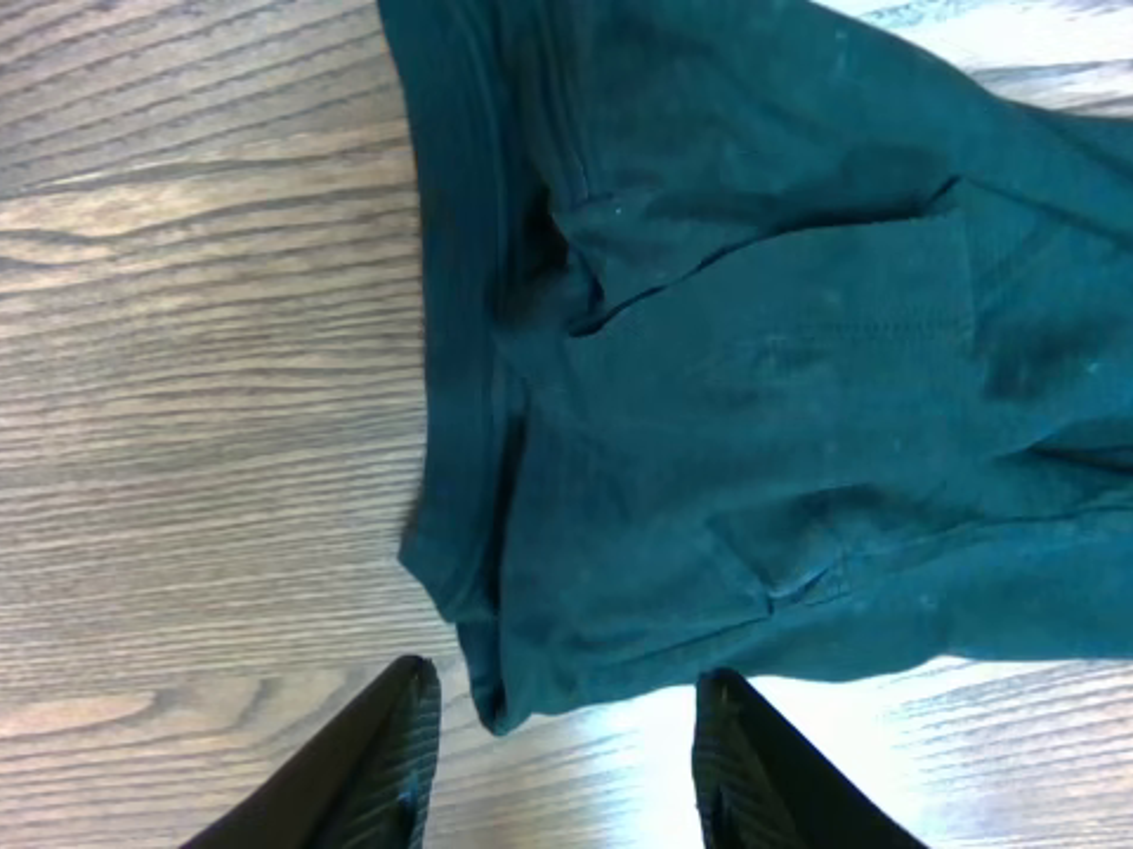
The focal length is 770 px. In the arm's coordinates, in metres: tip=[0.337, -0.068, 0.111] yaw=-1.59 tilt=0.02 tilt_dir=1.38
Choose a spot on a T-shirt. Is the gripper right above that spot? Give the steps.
T-shirt: at (876, 326)
Going straight down, the gripper lands at: (579, 368)
Offset right in the picture ≈ 0.073 m
Offset up in the picture ≈ 0.013 m
Picture right, in the arm's axes = (cos(yaw), sin(yaw)) = (cos(-1.59), sin(-1.59)) = (-0.019, -1.000)
Picture up, in the arm's axes = (-sin(yaw), cos(yaw)) = (1.000, -0.019)
Move = offset right × picture right + offset up × picture up = 0.073 × (-0.019, -1.000) + 0.013 × (1.000, -0.019) = (0.012, -0.073) m
New position = tip + move = (0.337, -0.068) + (0.012, -0.073) = (0.349, -0.141) m
Distance to move = √(0.012² + (-0.073)²) = 0.074 m
Lined up (within 0.02 m)? 0.074 ≥ 0.02, so no
